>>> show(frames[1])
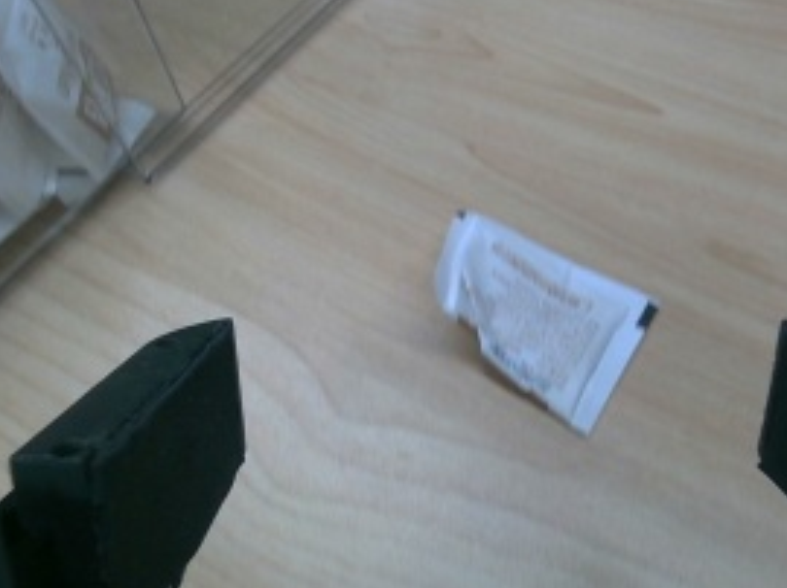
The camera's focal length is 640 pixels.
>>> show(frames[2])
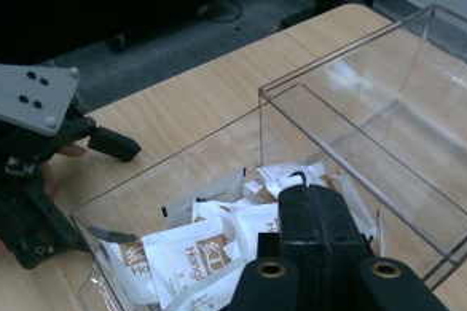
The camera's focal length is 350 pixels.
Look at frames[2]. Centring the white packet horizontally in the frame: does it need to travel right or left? right
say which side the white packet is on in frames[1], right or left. right
